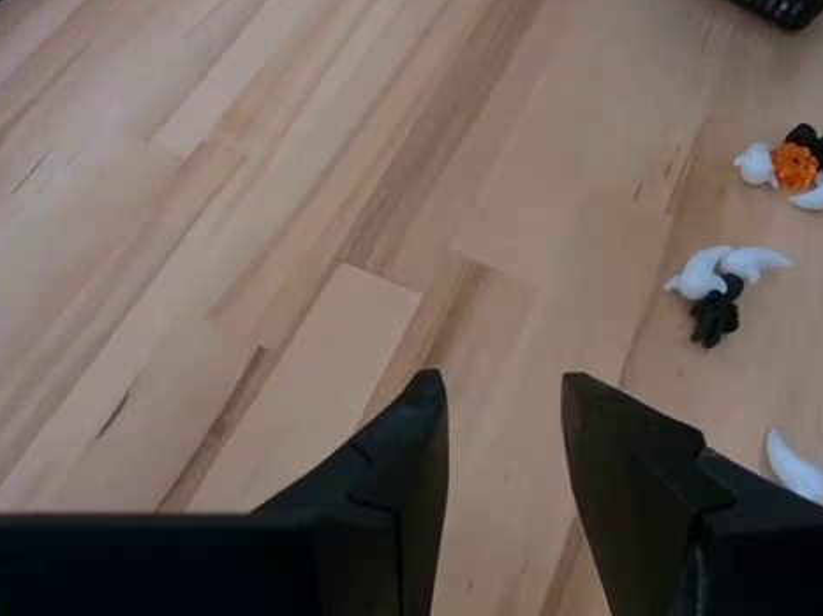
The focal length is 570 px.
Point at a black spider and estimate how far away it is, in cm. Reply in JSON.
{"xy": [714, 310], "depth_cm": 25.2}
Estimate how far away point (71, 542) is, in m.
0.034
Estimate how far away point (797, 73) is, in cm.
32.6
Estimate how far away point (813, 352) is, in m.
0.256
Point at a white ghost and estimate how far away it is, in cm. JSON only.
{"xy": [695, 282], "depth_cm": 25.7}
